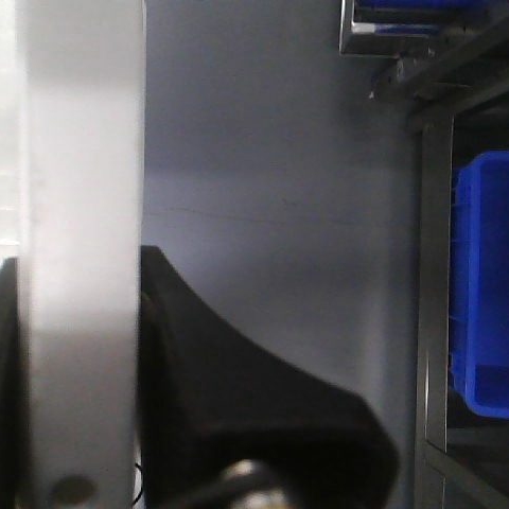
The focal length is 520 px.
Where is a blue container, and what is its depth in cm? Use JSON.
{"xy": [487, 228], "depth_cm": 107.0}
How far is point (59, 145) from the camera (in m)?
0.09
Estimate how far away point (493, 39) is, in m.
0.85
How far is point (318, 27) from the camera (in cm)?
102.7
